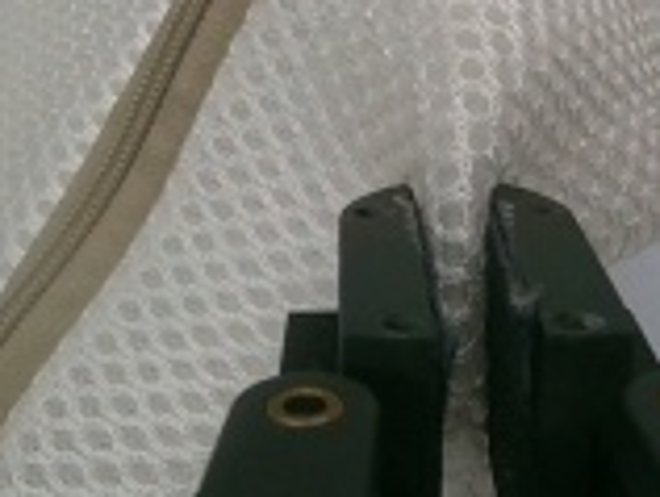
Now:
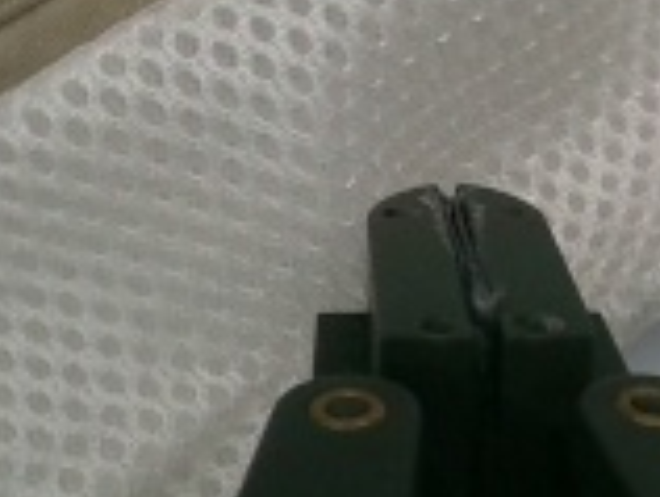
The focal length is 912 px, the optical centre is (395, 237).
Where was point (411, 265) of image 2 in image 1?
on the gripper
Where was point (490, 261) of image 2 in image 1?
on the gripper
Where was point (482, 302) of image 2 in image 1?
on the gripper
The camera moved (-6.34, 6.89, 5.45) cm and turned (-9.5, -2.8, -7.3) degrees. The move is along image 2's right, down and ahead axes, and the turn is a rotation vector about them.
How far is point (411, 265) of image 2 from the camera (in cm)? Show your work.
Same point in image 1: it moves with the camera, so can't triangulate
Estimated depth ≈ 9.2 cm
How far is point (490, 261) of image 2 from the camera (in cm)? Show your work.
Same point in image 1: it moves with the camera, so can't triangulate
Estimated depth ≈ 9.1 cm
